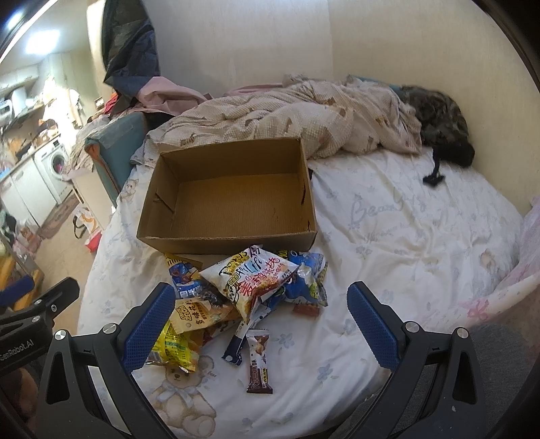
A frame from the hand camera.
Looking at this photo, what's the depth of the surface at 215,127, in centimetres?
73.3 cm
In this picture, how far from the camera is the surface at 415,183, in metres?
0.465 m
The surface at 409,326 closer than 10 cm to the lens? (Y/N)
Y
